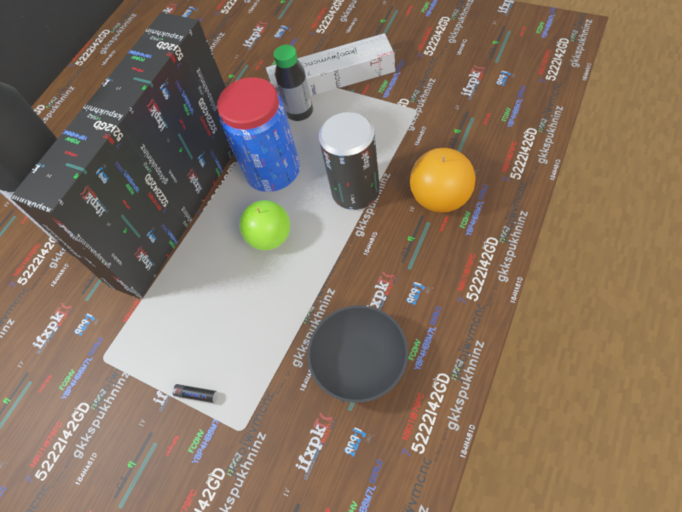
| the battery located at (194, 393) range from camera (mm) | 633 |
| distance camera to the can located at (350, 160) (mm) | 648 |
| the bowl located at (357, 353) camera range (mm) | 645 |
